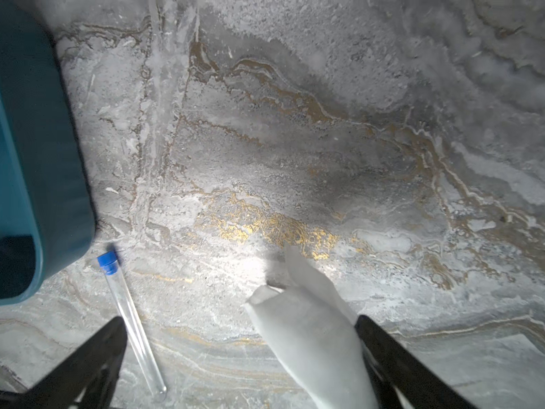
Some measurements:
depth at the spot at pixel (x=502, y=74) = 17 centimeters
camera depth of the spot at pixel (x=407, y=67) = 17 centimeters
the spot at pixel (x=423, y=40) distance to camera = 17 centimeters
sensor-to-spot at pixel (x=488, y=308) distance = 19 centimeters
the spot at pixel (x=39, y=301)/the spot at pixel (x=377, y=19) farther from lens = the spot at pixel (x=39, y=301)
